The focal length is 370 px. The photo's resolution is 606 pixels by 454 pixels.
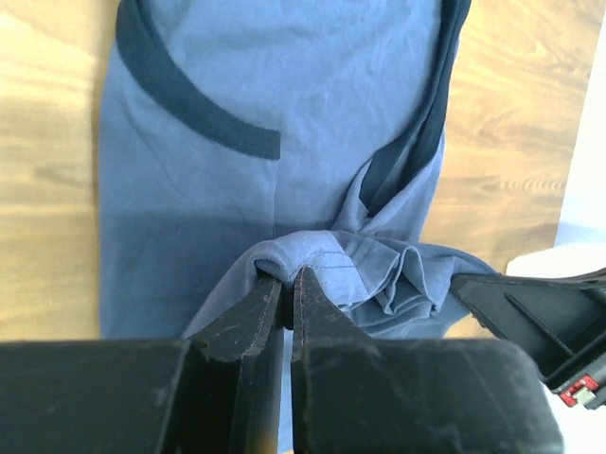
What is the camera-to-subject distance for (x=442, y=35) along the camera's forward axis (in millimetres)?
295

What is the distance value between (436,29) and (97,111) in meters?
0.259

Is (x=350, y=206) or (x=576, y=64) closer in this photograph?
(x=350, y=206)

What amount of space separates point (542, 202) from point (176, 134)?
54.3cm

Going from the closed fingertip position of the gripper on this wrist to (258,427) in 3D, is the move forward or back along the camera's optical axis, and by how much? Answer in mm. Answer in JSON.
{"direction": "back", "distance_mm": 71}

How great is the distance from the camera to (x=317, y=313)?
9.3 cm

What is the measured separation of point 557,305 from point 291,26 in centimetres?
23.4

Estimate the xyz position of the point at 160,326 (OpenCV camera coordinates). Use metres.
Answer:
(-0.081, 0.053, 0.206)

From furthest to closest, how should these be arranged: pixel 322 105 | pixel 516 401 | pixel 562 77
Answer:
pixel 562 77, pixel 322 105, pixel 516 401

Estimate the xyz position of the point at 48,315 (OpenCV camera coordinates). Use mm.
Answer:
(-125, 40, 178)

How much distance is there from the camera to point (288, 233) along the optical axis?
249 mm

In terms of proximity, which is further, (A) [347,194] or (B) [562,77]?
(B) [562,77]

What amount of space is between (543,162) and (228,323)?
56.5 centimetres

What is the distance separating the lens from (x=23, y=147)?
159mm

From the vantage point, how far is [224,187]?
8.33 inches

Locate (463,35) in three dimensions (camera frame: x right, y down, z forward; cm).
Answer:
(14.6, -18.2, 33.9)

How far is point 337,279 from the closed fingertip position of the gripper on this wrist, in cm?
2.3

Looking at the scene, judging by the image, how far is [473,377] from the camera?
31 millimetres

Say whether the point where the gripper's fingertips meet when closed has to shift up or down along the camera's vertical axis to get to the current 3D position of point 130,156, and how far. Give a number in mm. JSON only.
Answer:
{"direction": "up", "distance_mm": 53}

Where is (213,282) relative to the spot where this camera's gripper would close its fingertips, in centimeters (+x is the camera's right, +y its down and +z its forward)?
(-4.9, 1.3, 7.0)

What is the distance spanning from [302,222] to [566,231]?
22.15 inches

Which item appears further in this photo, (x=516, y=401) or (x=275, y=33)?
(x=275, y=33)

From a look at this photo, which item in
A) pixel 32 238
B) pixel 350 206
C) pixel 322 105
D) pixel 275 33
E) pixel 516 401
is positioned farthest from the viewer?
pixel 350 206

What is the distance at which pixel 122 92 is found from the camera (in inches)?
6.77

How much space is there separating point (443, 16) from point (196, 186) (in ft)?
0.802

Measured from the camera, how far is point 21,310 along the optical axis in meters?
0.171

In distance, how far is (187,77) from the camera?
187 mm
